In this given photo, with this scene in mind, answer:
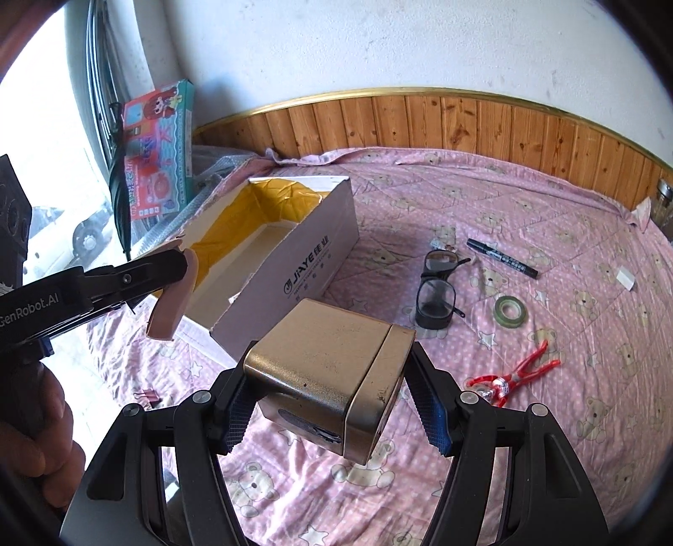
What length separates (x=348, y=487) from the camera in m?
0.184

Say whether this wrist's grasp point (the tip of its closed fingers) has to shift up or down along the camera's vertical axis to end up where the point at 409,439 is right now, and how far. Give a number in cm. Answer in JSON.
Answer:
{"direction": "down", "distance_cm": 12.3}

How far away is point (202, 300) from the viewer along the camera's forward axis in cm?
41.7

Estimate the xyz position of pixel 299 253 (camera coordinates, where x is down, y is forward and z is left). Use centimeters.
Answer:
(-2.9, 30.3, 4.0)

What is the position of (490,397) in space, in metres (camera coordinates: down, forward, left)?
(0.126, 0.216, -0.166)

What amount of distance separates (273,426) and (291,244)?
0.204 m

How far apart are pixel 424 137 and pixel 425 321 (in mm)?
513

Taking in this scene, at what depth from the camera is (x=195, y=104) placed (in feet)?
2.480

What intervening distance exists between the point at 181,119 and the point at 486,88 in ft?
2.904

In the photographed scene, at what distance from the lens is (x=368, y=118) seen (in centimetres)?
59.7

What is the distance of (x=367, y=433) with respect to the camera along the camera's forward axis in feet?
0.221

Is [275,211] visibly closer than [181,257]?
No

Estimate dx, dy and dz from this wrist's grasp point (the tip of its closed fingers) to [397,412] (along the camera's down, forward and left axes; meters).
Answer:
(0.102, 0.107, -0.065)

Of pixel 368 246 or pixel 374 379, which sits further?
pixel 368 246

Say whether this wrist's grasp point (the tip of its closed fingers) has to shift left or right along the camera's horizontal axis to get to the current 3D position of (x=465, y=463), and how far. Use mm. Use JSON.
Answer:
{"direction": "right", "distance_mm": 31}

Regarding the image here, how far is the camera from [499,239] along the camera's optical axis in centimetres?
37.3

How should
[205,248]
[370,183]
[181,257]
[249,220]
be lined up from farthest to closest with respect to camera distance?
[370,183] → [249,220] → [205,248] → [181,257]

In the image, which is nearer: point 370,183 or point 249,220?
point 249,220

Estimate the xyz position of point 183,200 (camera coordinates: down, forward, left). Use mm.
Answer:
(-255, 721, 490)

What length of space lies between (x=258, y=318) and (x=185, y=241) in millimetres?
230

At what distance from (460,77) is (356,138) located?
0.344 meters

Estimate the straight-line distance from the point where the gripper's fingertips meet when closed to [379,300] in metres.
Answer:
0.228

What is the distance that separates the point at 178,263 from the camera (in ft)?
0.409

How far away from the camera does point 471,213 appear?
45.1 cm

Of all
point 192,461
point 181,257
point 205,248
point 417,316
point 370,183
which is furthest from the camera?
point 370,183

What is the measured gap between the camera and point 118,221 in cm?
56.4

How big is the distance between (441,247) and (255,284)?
0.967 feet
